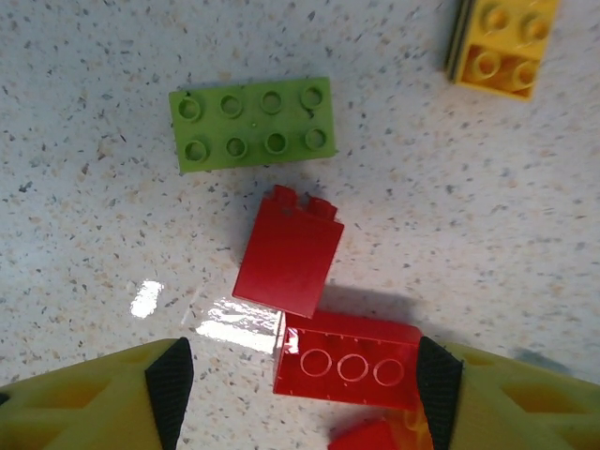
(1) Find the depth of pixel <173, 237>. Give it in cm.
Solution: 16.0 cm
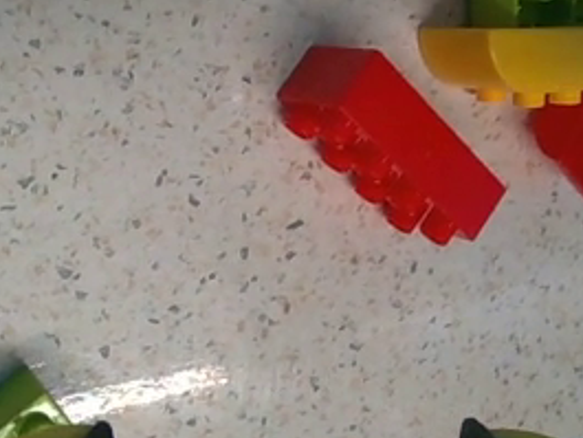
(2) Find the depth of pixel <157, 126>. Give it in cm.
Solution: 22.3 cm
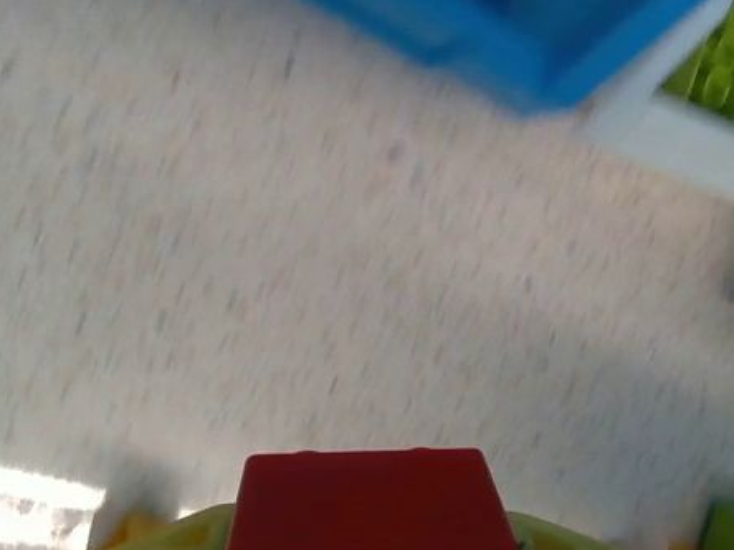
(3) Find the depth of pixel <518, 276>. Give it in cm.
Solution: 28.4 cm
